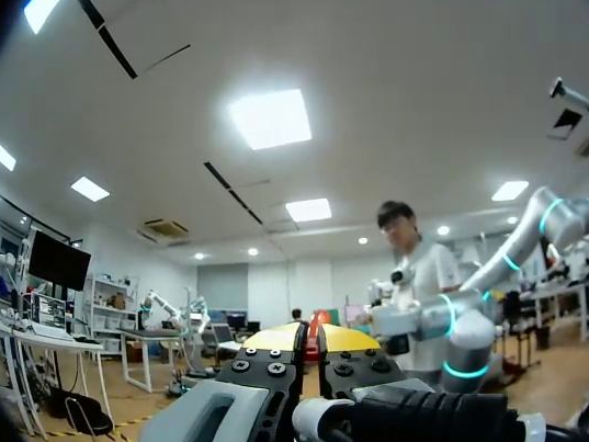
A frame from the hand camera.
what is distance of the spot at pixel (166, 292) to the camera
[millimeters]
4902 millimeters.

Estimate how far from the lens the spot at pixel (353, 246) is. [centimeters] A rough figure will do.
482 centimeters.

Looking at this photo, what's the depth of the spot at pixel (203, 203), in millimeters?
3177 millimeters.

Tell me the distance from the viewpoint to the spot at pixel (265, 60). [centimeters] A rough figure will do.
134 centimeters.

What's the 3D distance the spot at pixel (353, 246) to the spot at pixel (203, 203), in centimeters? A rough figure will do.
316 centimeters.

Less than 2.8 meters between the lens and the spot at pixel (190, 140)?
Yes.

